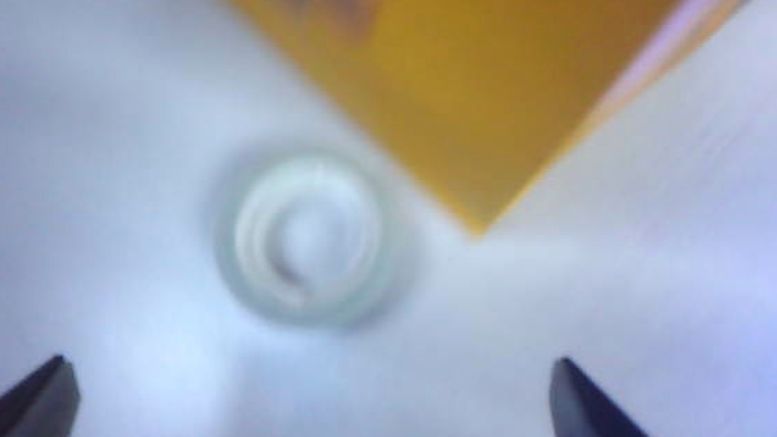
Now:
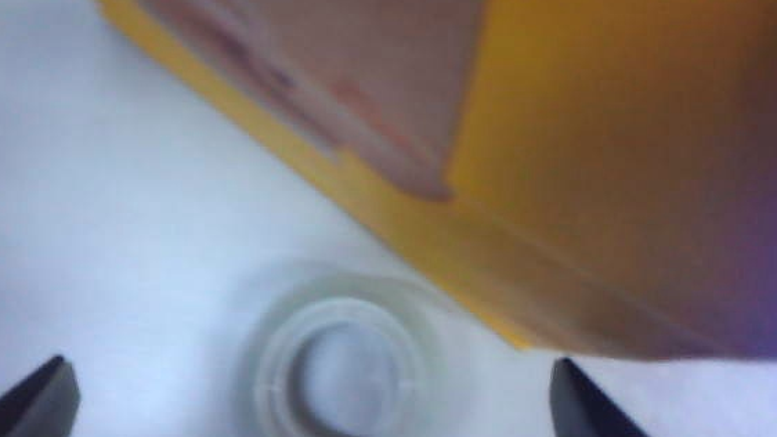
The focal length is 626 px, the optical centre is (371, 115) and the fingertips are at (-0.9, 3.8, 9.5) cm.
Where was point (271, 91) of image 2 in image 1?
out of view
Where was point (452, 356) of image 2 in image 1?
[412, 236]
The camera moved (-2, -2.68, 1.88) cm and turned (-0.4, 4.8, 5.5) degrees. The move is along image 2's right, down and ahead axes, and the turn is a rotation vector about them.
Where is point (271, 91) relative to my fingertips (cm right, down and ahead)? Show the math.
In image 1: out of view, so can't triangulate
Depth by eye ~ 9.9 cm
Right of the camera = (x - centre x) * depth / focal length = (271 - 371) * 9.9 / 626 = -1.6 cm
Down from the camera = (y - centre y) * depth / focal length = (91 - 115) * 9.9 / 626 = -0.4 cm
Offset = (right, down, depth) - fingertips = (-1.6, -0.4, 9.9) - (-0.9, 3.8, 9.5) = (-0.7, -4.2, 0.4) cm
Between the fingers? no
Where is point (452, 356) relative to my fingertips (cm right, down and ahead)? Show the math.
In image 1: (412, 236)
Lens distortion: small
With the camera's turn undone = (412, 236) rotated by (0.4, -4.8, -5.5) degrees = (371, 229)
Disparity in y = 229 - 356 = -127 px
Pixels from centre = 229 - 115 = 114 px
Depth = (focal length * move down - pixels from centre * move ahead) / disparity = (626 * (-2.68) - 114 * 1.88) / (-127) = (-1677.68 - 214.32) / (-127) = -1892 / (-127) = 14.9 cm
Right of the camera = (x - centre x) * depth / focal length = (452 - 371) * 14.9 / 626 = 1.9 cm
Down from the camera = (y - centre y) * depth / focal length = (356 - 115) * 14.9 / 626 = 5.7 cm
Offset = (right, down, depth) - fingertips = (1.9, 5.7, 14.9) - (-0.9, 3.8, 9.5) = (2.8, 1.9, 5.4) cm
Between the fingers? no
